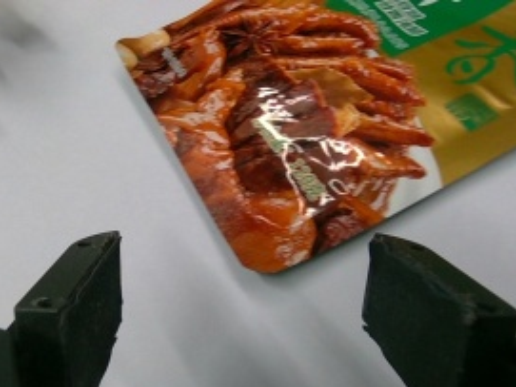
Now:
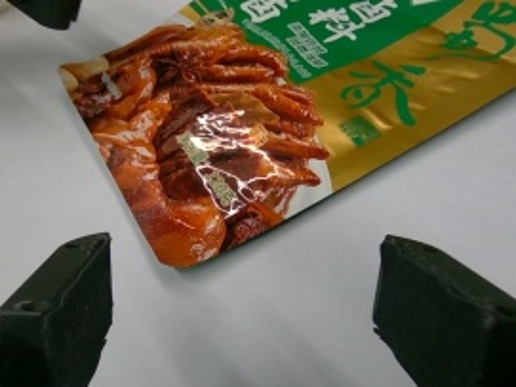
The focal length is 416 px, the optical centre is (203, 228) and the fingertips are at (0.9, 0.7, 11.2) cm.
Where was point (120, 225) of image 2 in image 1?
[192, 221]
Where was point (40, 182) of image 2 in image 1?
[101, 169]
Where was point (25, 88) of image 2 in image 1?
[80, 65]
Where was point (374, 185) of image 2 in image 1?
[494, 178]
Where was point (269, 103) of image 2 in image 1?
[359, 80]
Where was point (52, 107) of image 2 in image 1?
[110, 86]
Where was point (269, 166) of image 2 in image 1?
[362, 154]
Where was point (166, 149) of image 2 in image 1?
[241, 134]
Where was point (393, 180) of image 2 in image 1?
out of view
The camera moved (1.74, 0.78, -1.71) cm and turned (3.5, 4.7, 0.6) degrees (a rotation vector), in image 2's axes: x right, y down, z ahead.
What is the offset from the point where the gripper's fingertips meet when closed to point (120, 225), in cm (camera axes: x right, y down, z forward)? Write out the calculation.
In image 1: (192, 221)
Lens distortion: small
Corrected for the turn = (192, 221) rotated by (-3.5, -4.7, -0.6) degrees = (158, 247)
Disparity in x = 158 - 120 = 38 px
Pixels from centre = 158 - 203 = -45 px
Depth = (focal length * move right - pixels from centre * move ahead) / disparity = (416 * 1.74 - (-45) * (-1.71)) / 38 = (723.84 - 76.95) / 38 = 646.89 / 38 = 17.0 cm
Right of the camera = (x - centre x) * depth / focal length = (120 - 203) * 17.0 / 416 = -3.4 cm
Down from the camera = (y - centre y) * depth / focal length = (225 - 228) * 17.0 / 416 = -0.1 cm
From the fingertips = (right, down, depth) - fingertips = (-3.4, -0.1, 17.0) - (0.9, 0.7, 11.2) = (-4.3, -0.8, 5.8) cm
Would the fingertips close on that exact spot? no
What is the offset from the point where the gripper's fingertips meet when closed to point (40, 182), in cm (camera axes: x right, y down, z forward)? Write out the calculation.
In image 1: (101, 169)
Lens distortion: small
Corrected for the turn = (101, 169) rotated by (-3.5, -4.7, -0.6) degrees = (64, 195)
Disparity in x = 64 - 40 = 24 px
Pixels from centre = 64 - 203 = -139 px
Depth = (focal length * move right - pixels from centre * move ahead) / disparity = (416 * 1.74 - (-139) * (-1.71)) / 24 = (723.84 - 237.69) / 24 = 486.15 / 24 = 20.3 cm
Right of the camera = (x - centre x) * depth / focal length = (40 - 203) * 20.3 / 416 = -8.0 cm
Down from the camera = (y - centre y) * depth / focal length = (182 - 228) * 20.3 / 416 = -2.2 cm
From the fingertips = (right, down, depth) - fingertips = (-8.0, -2.2, 20.3) - (0.9, 0.7, 11.2) = (-8.9, -2.9, 9.1) cm
Would the fingertips close on that exact spot? no
